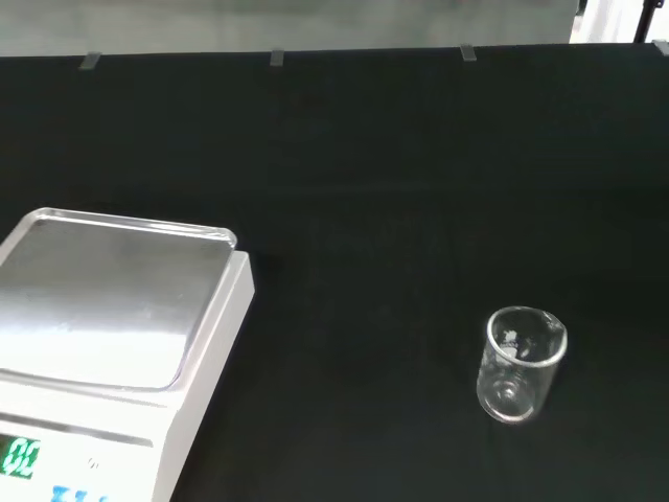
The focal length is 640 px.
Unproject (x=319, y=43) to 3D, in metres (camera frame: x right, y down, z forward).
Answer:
(-0.037, -0.427, 1.310)

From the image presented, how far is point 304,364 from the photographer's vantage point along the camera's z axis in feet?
1.707

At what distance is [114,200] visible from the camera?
0.677m

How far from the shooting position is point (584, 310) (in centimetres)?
56.1

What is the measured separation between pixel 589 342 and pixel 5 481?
1.468 feet

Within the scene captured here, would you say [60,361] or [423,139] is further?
[423,139]

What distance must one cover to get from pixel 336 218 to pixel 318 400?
21.7 centimetres

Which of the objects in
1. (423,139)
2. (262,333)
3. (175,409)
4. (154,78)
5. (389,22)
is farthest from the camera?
(389,22)

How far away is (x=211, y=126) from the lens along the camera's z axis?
777 millimetres

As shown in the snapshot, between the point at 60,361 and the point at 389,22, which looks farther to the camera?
the point at 389,22

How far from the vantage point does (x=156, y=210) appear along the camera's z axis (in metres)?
0.664

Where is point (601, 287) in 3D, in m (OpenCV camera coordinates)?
(0.238, 0.032, 0.581)

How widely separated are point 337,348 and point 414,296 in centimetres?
9.1

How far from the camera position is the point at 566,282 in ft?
1.919

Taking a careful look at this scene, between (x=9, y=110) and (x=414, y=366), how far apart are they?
2.021 ft

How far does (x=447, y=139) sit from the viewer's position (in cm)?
75.3

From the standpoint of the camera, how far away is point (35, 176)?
70.8 cm
